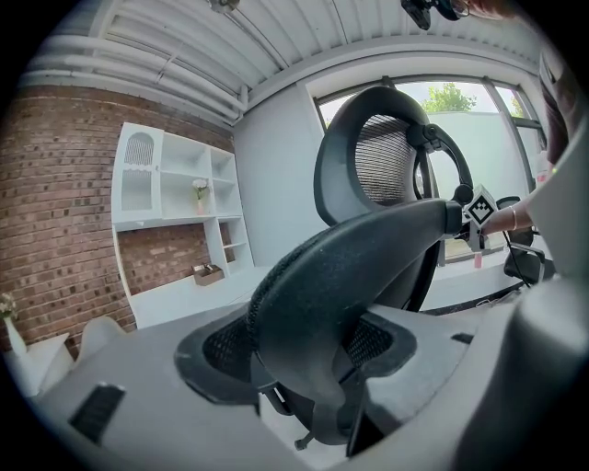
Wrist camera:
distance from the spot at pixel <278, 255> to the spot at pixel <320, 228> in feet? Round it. 2 feet
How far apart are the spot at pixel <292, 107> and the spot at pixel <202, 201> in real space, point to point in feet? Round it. 5 feet
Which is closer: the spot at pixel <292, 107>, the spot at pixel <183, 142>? The spot at pixel <183, 142>
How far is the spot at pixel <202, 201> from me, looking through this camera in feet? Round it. 3 feet
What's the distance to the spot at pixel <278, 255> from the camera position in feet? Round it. 5 feet
